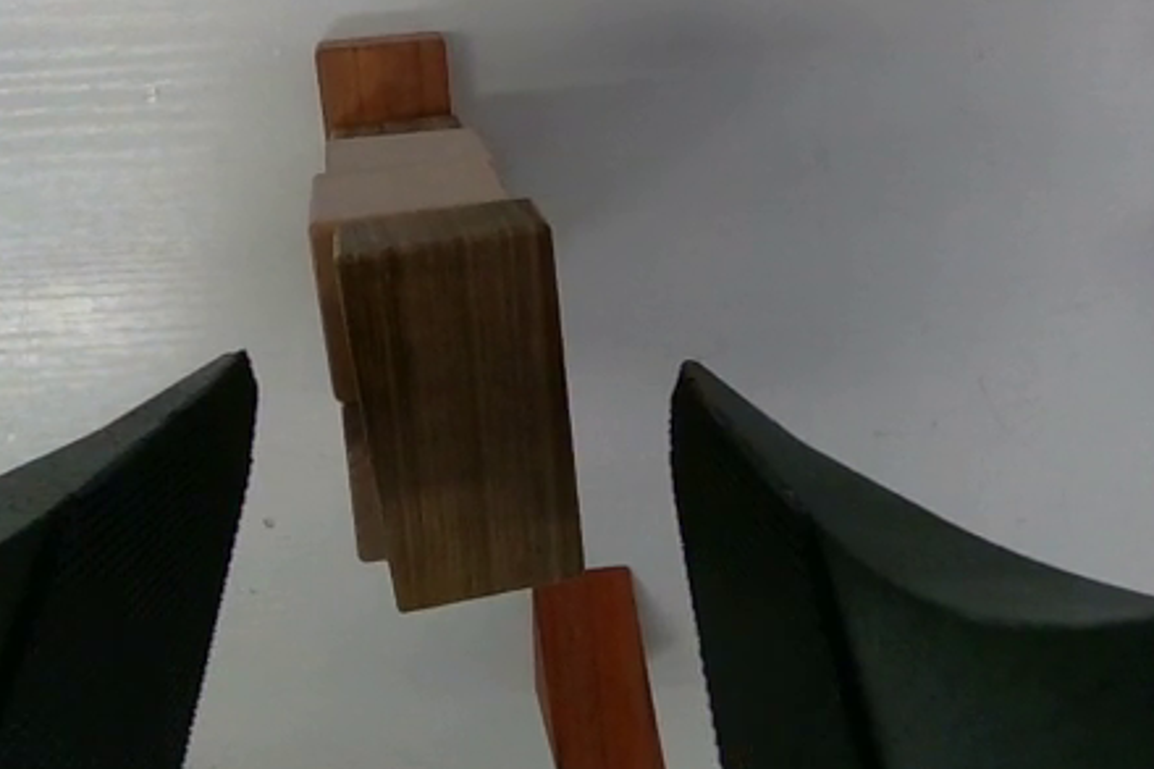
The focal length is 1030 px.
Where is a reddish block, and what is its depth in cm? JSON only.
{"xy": [596, 683], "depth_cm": 29.0}
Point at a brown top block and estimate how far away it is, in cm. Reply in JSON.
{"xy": [465, 397], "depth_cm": 14.7}
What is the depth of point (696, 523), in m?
0.124
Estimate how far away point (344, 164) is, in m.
0.189
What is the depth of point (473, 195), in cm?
16.0
